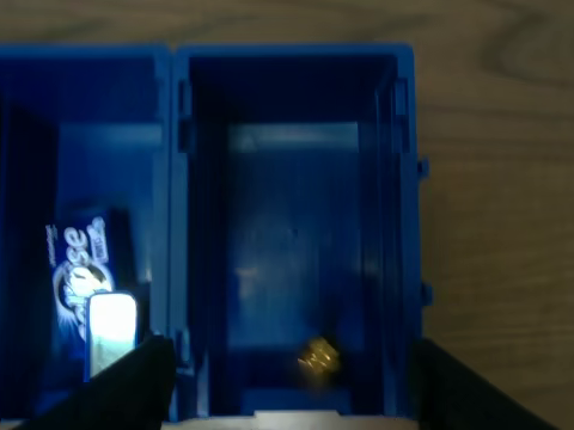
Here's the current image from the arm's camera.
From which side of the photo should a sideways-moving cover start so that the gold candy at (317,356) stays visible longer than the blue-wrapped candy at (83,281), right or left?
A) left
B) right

A) left

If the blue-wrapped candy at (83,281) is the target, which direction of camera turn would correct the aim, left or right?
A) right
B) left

B) left

